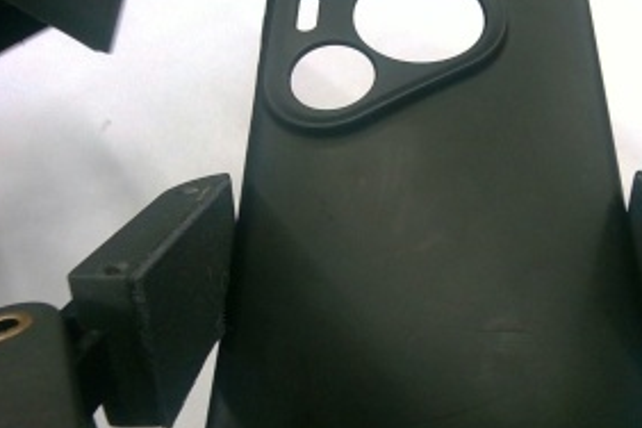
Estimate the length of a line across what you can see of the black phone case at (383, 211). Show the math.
Physical span ≈ 6.9 cm
Opposite edges: (242, 211), (624, 211)
Span in pixels = 624 - 242 = 382 px
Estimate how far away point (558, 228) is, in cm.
8.6
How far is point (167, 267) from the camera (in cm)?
6.8
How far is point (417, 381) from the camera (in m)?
0.076
